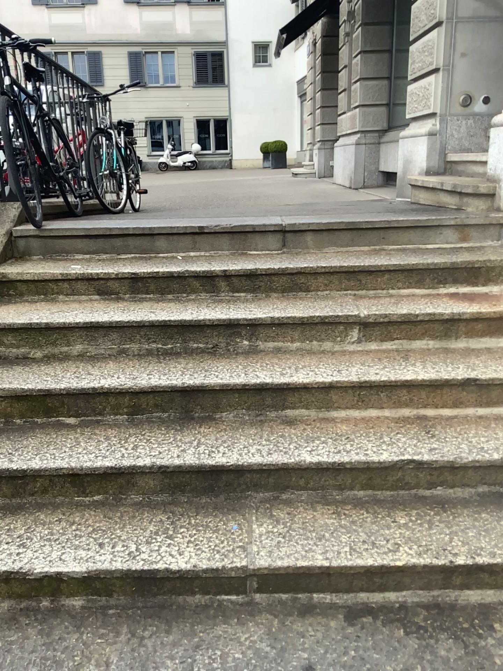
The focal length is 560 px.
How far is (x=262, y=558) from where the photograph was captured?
1.79m

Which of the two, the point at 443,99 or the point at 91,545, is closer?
the point at 91,545

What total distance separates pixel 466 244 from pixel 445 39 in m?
2.18

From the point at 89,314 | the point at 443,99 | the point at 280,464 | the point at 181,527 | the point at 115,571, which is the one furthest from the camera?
the point at 443,99

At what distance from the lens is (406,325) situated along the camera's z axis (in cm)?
267

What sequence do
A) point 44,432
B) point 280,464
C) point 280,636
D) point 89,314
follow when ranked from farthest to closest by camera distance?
point 89,314, point 44,432, point 280,464, point 280,636

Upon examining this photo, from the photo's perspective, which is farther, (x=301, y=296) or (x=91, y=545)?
(x=301, y=296)

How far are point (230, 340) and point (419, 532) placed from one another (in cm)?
118

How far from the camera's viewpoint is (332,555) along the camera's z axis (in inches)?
70.2

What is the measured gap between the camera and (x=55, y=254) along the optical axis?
3.14 metres

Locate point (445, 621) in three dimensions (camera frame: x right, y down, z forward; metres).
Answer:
(0.60, 0.90, 1.72)

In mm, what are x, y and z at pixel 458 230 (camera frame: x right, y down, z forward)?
(1161, -543, 3102)

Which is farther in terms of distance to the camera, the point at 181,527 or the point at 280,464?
the point at 280,464

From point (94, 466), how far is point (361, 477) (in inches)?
39.8

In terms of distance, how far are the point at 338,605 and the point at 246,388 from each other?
916 mm

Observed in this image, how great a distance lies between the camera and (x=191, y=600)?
1.82 m

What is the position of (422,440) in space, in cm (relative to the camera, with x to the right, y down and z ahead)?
(65, 43, 212)

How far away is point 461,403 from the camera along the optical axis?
2279 millimetres

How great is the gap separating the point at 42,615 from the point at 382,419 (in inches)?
55.2

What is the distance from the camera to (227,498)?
2.05m

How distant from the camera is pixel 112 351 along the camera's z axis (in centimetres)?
256

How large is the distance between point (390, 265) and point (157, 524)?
176cm

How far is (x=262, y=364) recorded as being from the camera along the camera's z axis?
7.97ft
